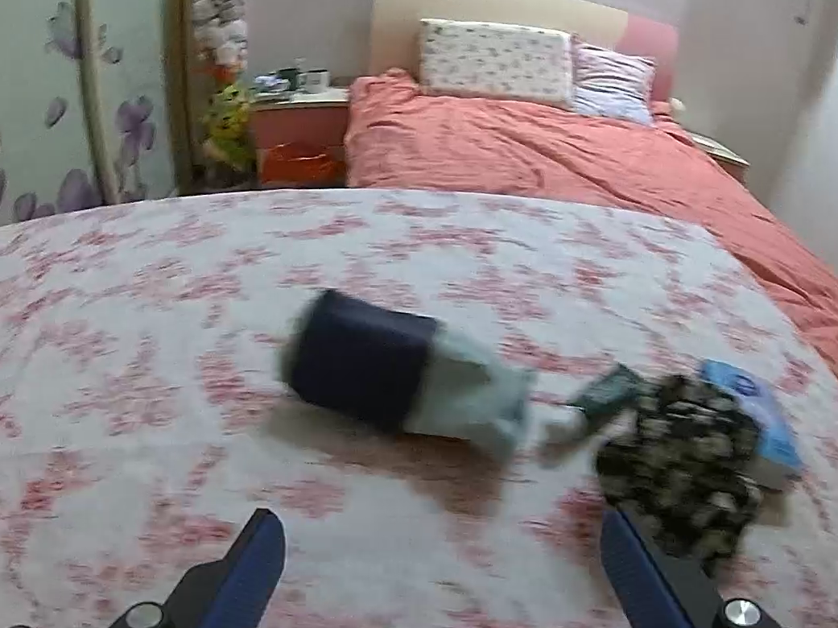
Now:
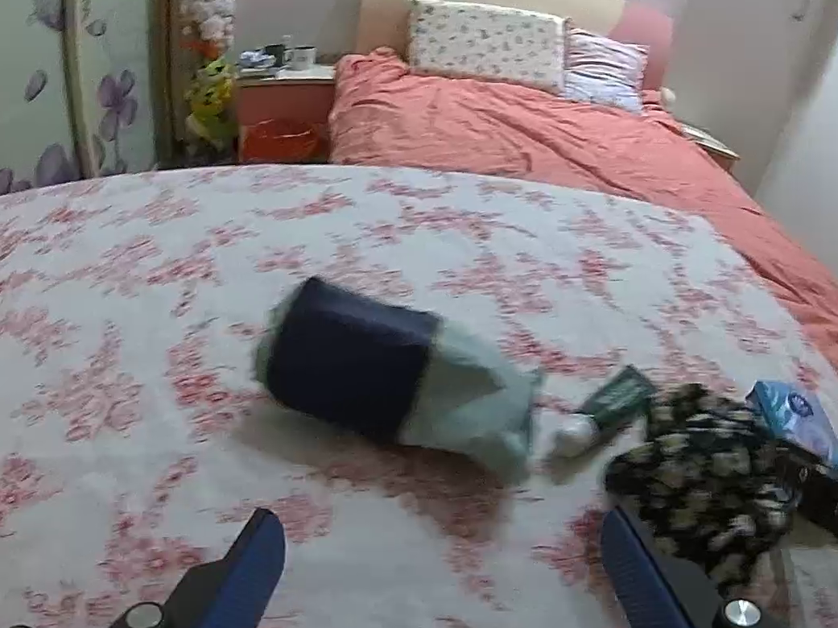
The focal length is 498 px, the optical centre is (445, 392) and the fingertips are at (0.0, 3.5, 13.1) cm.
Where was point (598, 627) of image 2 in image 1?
[584, 594]
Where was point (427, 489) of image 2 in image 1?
[431, 472]
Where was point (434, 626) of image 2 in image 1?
[434, 589]
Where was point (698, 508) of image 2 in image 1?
[681, 488]
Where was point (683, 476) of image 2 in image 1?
[666, 458]
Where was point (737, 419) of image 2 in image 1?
[717, 407]
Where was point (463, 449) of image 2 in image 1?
[461, 435]
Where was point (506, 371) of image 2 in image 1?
[502, 369]
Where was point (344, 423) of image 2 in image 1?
[358, 415]
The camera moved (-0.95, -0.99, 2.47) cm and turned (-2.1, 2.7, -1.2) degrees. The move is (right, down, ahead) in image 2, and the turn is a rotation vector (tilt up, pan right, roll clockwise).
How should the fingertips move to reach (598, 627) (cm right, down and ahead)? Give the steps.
Match in image 1: (584, 594)
Lens distortion: too large to triangulate
Estimated depth ≈ 14.9 cm
Right of the camera ≈ 5.2 cm
Down from the camera ≈ 7.9 cm
From the fingertips = (right, down, depth) - fingertips = (5.2, 7.9, 14.9) - (0.0, 3.5, 13.1) = (5.2, 4.4, 1.8) cm
Is that point where the fingertips would close? no
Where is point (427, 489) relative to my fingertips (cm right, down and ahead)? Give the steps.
Match in image 1: (431, 472)
Lens distortion: small
Without the rotation = (431, 472) rotated by (2.1, -2.7, 1.2) degrees = (406, 453)
Disparity in y = 453 - 489 = -36 px
Pixels from centre = 453 - 392 = 61 px
Depth = (focal length · move down - pixels from centre · move ahead) / disparity = (498 · (-0.99) - 61 · 2.47) / (-36) = (-493.02 - 150.67) / (-36) = -643.69 / (-36) = 17.9 cm
Right of the camera = (x - centre x) · depth / focal length = (427 - 445) · 17.9 / 498 = -0.6 cm
Down from the camera = (y - centre y) · depth / focal length = (489 - 392) · 17.9 / 498 = 3.5 cm
From the fingertips = (right, down, depth) - fingertips = (-0.6, 3.5, 17.9) - (0.0, 3.5, 13.1) = (-0.6, 0.0, 4.8) cm
Is that point where the fingertips would close? no
